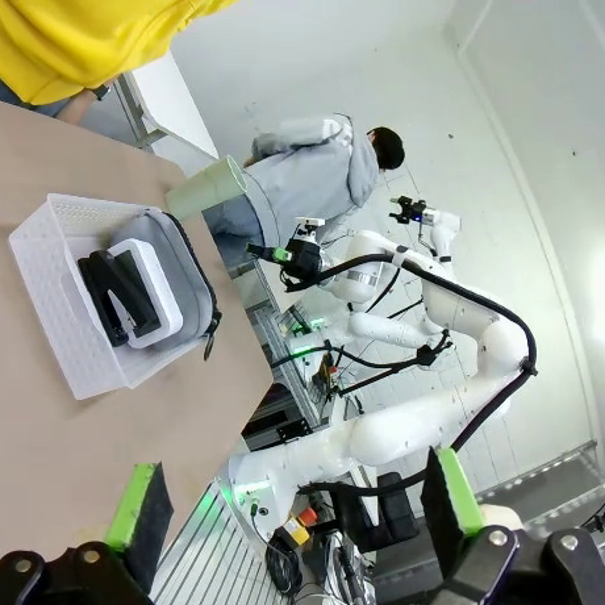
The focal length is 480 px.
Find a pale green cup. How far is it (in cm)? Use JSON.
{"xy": [220, 183], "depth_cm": 92.9}
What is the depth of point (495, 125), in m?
2.988
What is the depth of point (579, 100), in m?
1.969
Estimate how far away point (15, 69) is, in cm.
55.6
